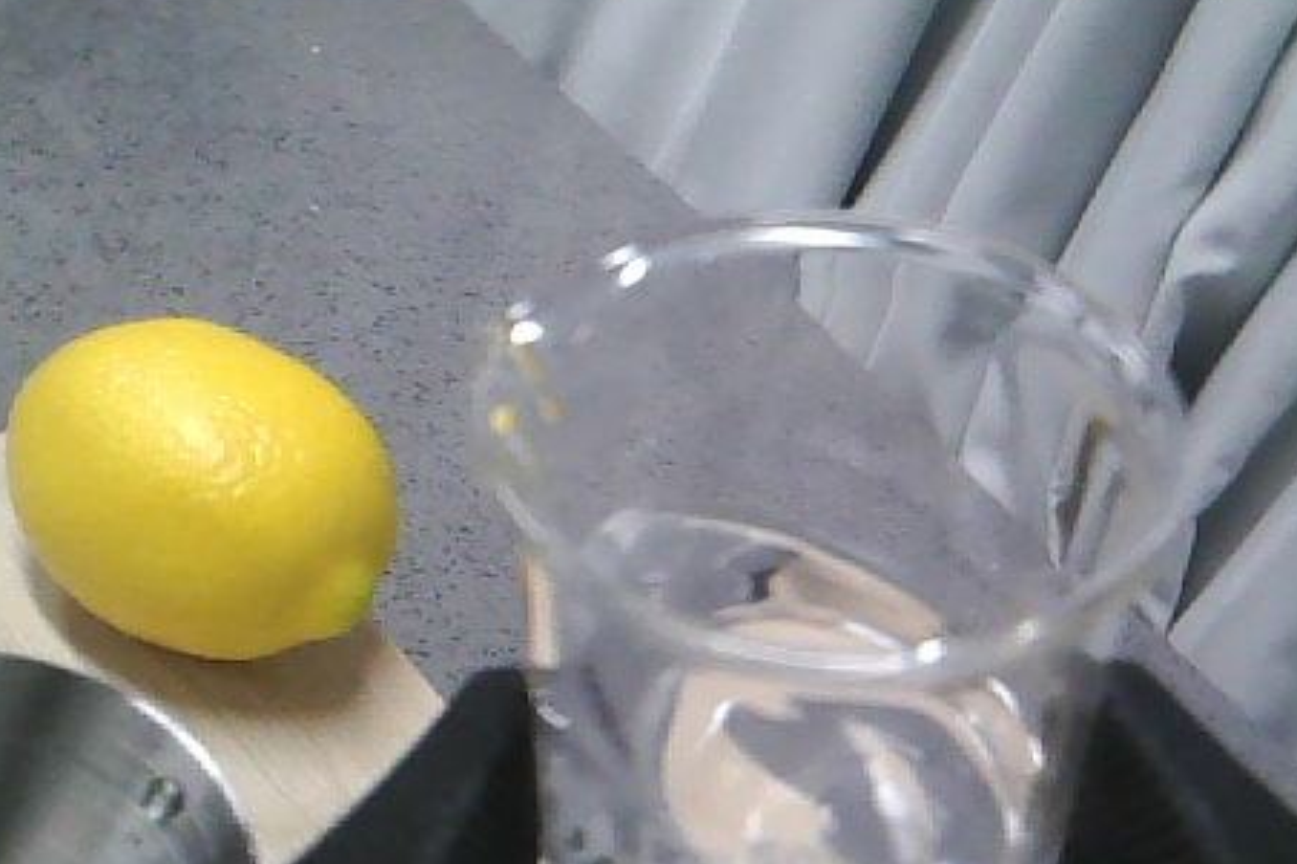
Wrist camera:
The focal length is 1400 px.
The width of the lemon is 81 millimetres.
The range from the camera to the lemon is 272 millimetres.
